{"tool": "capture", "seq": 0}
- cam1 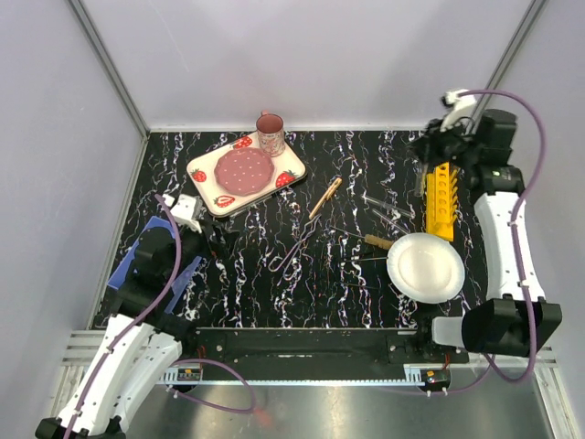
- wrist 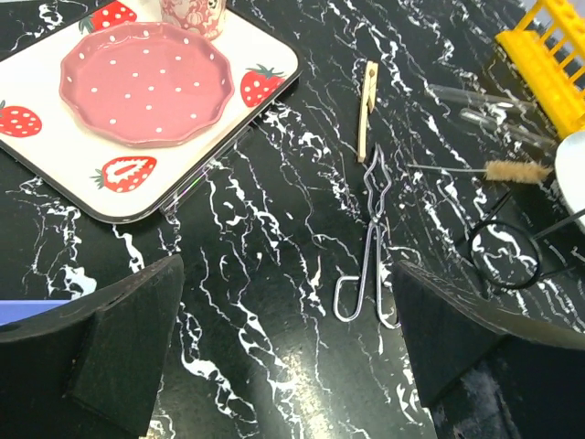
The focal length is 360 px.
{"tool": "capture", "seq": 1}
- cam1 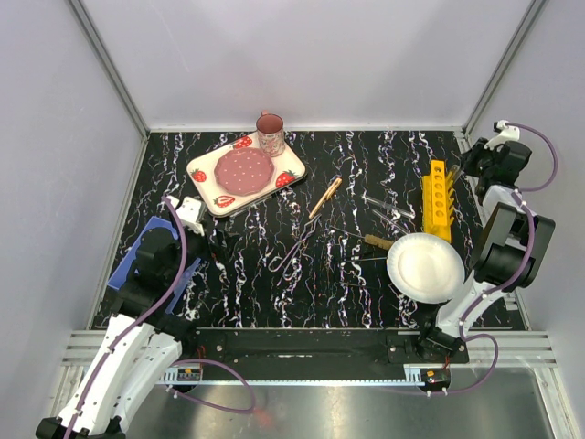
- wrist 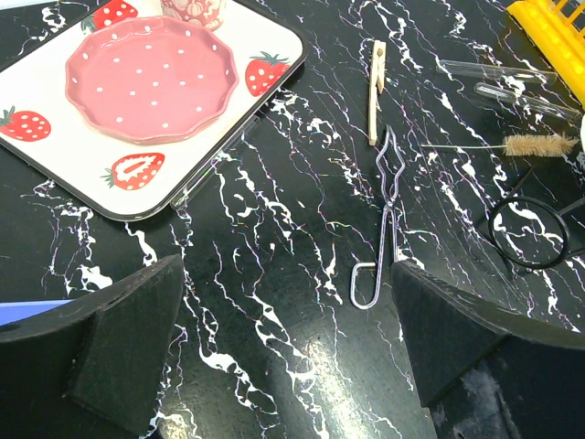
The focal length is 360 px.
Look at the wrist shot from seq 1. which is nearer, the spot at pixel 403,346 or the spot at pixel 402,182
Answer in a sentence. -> Between the spot at pixel 403,346 and the spot at pixel 402,182, the one closer to the camera is the spot at pixel 403,346.
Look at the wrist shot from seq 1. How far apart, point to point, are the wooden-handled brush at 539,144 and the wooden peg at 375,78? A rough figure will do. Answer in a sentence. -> Measured in 3D, the distance from the wooden-handled brush at 539,144 to the wooden peg at 375,78 is 23 cm.
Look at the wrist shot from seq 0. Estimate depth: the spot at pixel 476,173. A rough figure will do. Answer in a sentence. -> The depth of the spot at pixel 476,173 is 49 cm.
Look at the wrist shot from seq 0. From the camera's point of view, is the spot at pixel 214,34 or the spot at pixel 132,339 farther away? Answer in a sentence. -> Given the spot at pixel 132,339 and the spot at pixel 214,34, the farther one from the lens is the spot at pixel 214,34.
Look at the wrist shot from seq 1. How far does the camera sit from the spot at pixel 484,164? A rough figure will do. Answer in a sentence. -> The spot at pixel 484,164 lies at roughly 45 cm from the camera.
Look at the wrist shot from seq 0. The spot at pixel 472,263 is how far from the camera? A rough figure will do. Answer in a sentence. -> Relative to the camera, the spot at pixel 472,263 sits at a depth of 42 cm.
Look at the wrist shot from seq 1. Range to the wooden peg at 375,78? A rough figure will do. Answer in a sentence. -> Relative to the camera, the wooden peg at 375,78 sits at a depth of 47 cm.
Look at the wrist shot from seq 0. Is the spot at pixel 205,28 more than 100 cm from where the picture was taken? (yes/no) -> no
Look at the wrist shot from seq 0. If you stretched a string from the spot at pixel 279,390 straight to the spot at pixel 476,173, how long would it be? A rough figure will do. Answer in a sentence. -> The distance from the spot at pixel 279,390 to the spot at pixel 476,173 is 38 cm.
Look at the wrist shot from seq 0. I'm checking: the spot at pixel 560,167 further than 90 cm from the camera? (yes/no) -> no
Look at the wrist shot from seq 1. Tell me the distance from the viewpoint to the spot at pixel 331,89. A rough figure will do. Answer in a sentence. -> The distance from the camera to the spot at pixel 331,89 is 47 cm.
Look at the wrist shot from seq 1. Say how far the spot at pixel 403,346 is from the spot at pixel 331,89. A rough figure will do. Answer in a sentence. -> Measured in 3D, the distance from the spot at pixel 403,346 to the spot at pixel 331,89 is 33 cm.
